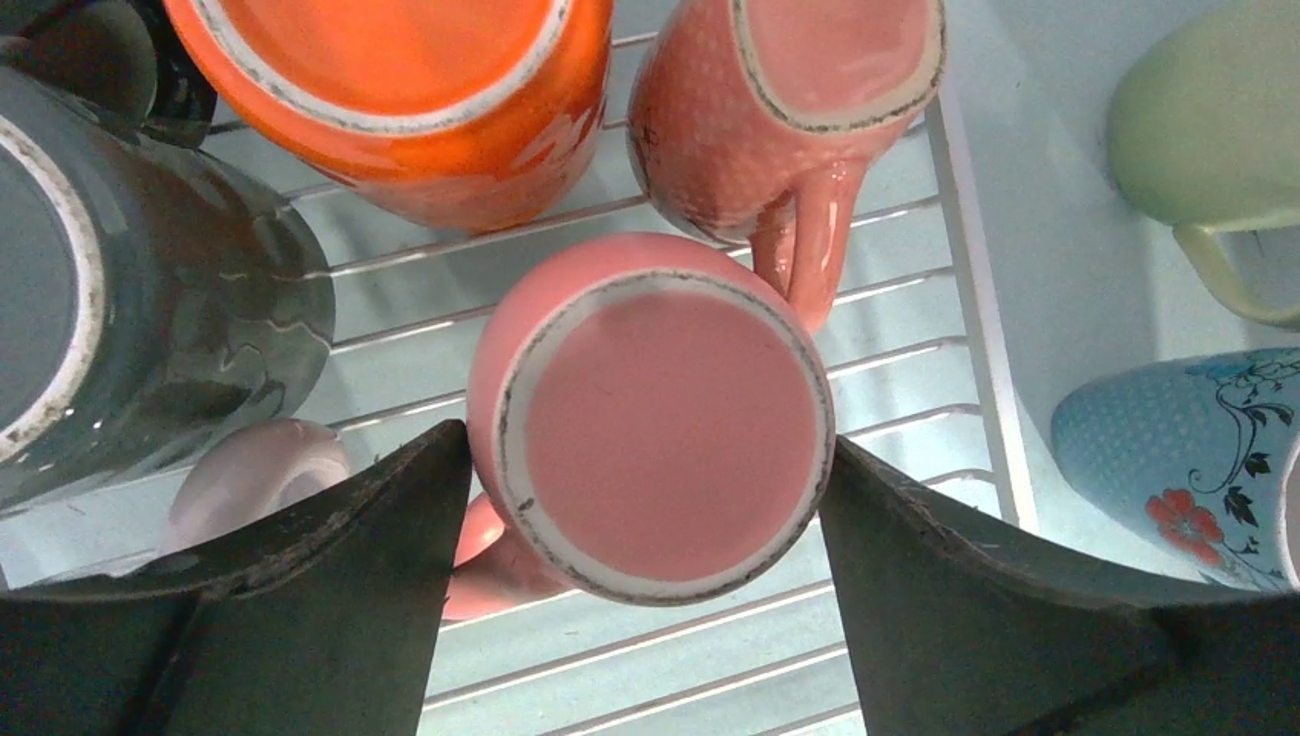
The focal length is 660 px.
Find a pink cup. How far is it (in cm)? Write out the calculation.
Location: (652, 414)
Edge pixels: (631, 602), (669, 234)
Size in pixels = √((669 - 631)² + (602 - 234)²) = 370 px
Actual size ≈ 6.6 cm
Distance from the camera = focal length × actual size / size in pixels = 660 × 6.6 / 370 = 11.8 cm
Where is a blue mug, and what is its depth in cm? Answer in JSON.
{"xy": [1176, 443], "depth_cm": 20.8}
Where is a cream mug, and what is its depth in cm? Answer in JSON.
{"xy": [1202, 126], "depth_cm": 22.9}
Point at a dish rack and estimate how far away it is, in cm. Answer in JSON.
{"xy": [571, 666], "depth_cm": 26.0}
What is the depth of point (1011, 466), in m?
0.206
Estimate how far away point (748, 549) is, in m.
0.119
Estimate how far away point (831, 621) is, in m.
0.273
